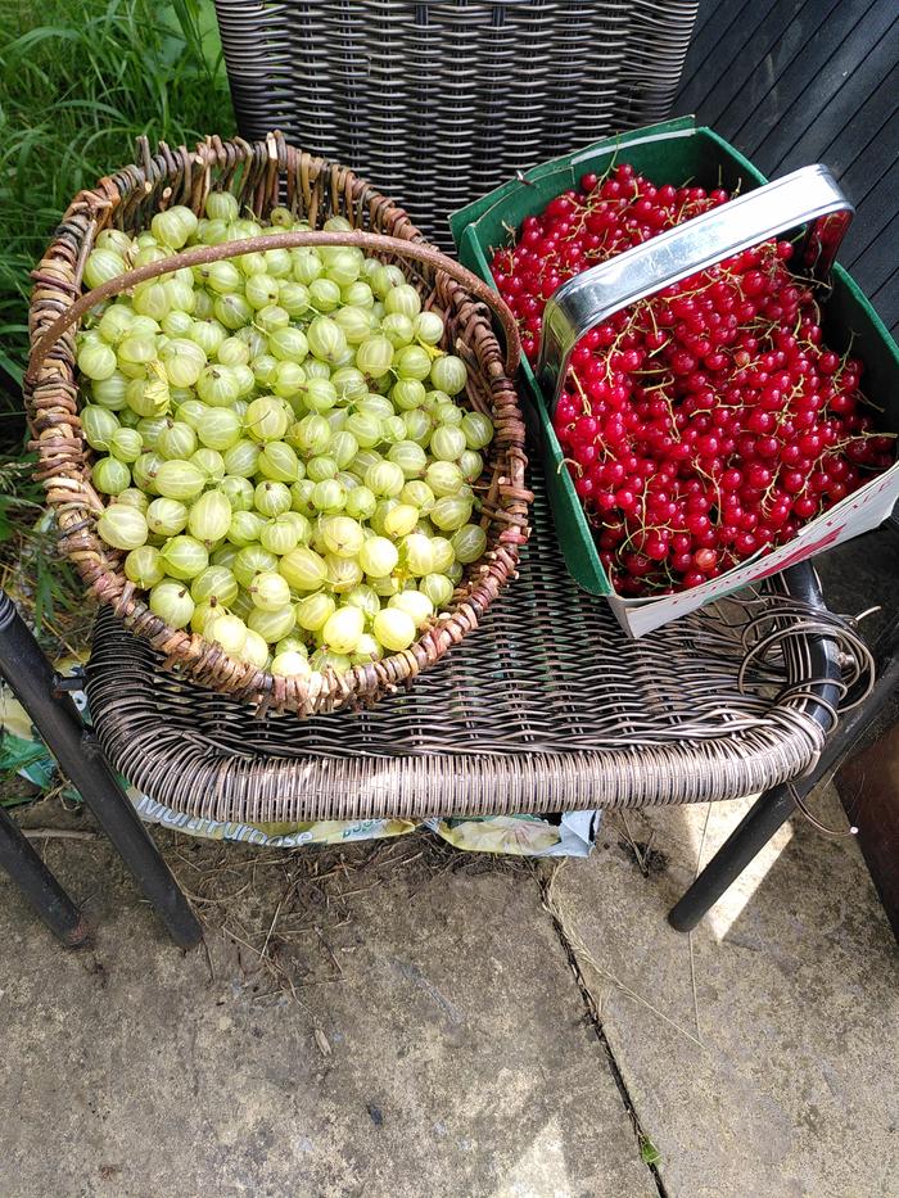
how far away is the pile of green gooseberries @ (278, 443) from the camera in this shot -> 0.675 meters
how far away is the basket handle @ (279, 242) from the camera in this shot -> 0.600 meters
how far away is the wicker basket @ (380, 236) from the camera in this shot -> 0.626 meters
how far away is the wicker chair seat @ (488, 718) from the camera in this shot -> 0.700 meters
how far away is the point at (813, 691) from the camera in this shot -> 0.725 meters
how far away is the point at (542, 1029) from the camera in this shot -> 0.869 meters
